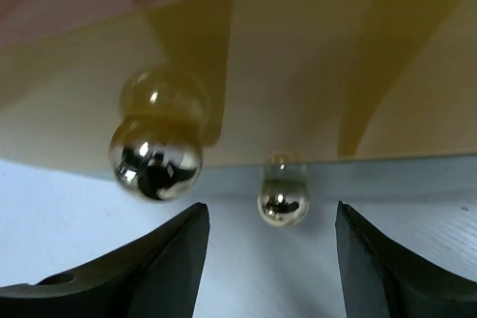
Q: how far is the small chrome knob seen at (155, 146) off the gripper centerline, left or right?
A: Left 2.5 centimeters.
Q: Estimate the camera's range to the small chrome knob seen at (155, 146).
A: 8.9 centimeters.
